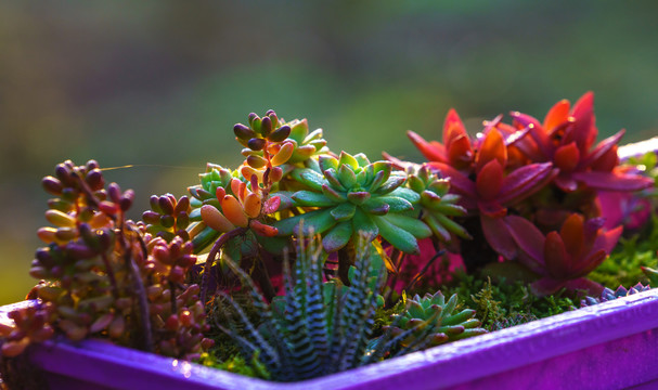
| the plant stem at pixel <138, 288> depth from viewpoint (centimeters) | 36.4 |
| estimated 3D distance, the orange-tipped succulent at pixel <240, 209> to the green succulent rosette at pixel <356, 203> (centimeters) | 4.8 |
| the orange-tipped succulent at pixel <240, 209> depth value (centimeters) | 42.1 |
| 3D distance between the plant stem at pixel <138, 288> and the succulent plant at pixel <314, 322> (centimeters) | 6.4 |
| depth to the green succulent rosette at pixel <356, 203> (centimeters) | 42.4 |
